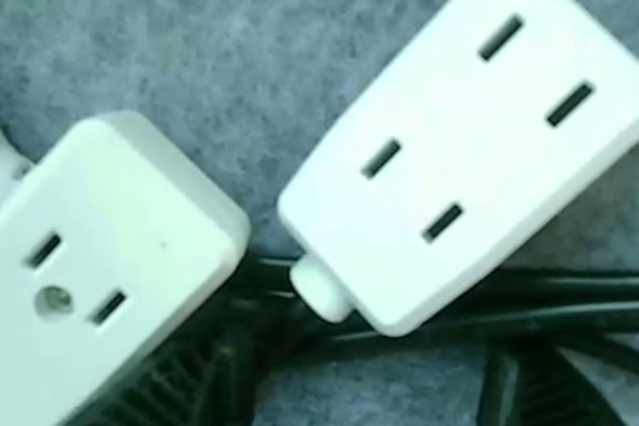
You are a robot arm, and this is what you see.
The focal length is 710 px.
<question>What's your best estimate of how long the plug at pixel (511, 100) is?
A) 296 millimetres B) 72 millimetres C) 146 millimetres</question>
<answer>B)</answer>
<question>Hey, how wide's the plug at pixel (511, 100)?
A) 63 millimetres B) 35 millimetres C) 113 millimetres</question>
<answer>B)</answer>
